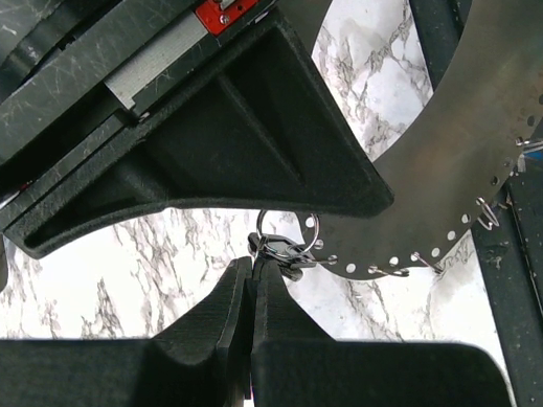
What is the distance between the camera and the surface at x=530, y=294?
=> 28.9 centimeters.
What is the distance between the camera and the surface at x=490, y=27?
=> 15.4 centimeters.
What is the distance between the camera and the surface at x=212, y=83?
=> 11.8 centimeters.
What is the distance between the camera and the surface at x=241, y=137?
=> 13.1 centimeters.
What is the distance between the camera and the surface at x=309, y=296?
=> 35.4 centimeters.
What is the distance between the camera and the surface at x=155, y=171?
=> 12.5 centimeters.
